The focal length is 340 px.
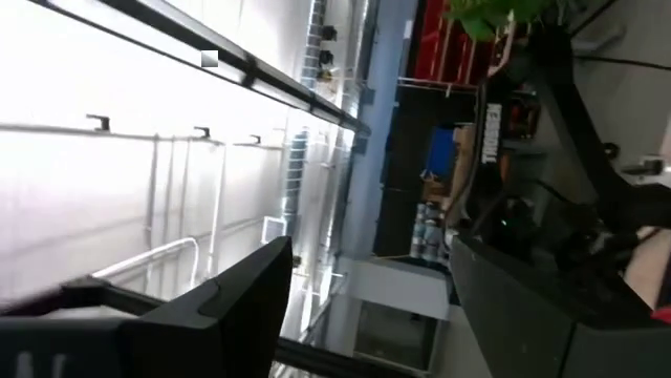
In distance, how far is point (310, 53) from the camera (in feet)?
13.49

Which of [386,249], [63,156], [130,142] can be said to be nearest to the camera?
[63,156]

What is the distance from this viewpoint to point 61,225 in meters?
1.95

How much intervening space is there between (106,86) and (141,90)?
24.7cm

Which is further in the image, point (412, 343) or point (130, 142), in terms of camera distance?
point (412, 343)

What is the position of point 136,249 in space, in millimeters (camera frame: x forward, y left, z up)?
(2523, 1494, -433)

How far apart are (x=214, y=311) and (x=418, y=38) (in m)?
4.82

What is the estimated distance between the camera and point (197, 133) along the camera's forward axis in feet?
9.29

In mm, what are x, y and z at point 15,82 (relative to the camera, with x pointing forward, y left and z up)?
(1584, 1511, 512)

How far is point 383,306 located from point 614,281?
507.1cm

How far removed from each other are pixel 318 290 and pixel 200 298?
5279 mm

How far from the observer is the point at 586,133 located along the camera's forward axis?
477 mm

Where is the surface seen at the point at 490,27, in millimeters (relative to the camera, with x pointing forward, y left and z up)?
(417, -190, 202)

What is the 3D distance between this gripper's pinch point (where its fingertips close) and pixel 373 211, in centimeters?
491.5

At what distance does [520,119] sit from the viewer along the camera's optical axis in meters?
3.72

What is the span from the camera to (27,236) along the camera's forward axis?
70.71 inches

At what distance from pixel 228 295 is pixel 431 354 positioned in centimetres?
557.2

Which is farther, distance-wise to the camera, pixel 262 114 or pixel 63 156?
pixel 262 114

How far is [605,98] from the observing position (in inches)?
93.36

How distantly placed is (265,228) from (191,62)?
2905 millimetres

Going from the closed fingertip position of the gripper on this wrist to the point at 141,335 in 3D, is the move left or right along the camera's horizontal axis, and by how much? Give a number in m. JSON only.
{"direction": "left", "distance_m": 0.033}

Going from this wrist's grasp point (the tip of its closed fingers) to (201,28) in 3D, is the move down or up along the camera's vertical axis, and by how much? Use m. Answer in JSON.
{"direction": "up", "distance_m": 0.745}

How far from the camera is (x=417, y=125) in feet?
14.31

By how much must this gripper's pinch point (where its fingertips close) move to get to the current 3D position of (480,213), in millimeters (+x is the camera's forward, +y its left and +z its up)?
(393, -203, -14)

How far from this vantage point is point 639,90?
2008 mm

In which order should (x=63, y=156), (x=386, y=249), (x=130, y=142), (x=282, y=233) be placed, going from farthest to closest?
(x=386, y=249), (x=282, y=233), (x=130, y=142), (x=63, y=156)

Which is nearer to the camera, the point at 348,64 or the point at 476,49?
the point at 476,49
